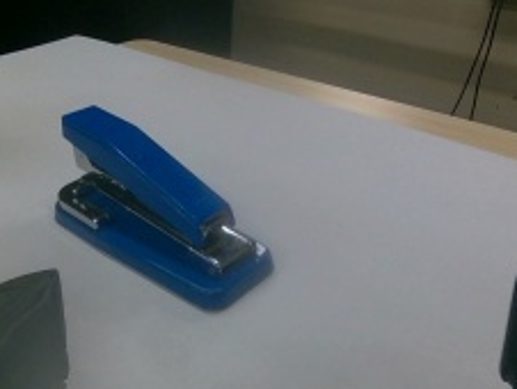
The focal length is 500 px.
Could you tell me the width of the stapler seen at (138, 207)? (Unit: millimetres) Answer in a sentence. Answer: It measures about 58 mm.
